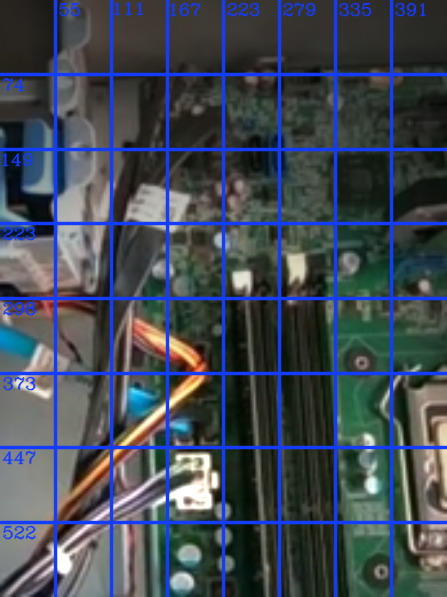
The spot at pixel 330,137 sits 35.6 cm from the camera.
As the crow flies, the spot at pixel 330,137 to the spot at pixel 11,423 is 17.2 cm.
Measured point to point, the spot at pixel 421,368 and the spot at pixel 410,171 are 7.8 cm apart.
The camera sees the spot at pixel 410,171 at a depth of 35.8 cm.
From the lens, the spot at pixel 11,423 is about 35.0 cm away.
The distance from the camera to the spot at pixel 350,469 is 33.8 cm.
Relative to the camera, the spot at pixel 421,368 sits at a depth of 34.7 cm.
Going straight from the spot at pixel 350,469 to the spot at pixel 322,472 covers 1.3 cm.
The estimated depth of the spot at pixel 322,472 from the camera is 33.2 cm.
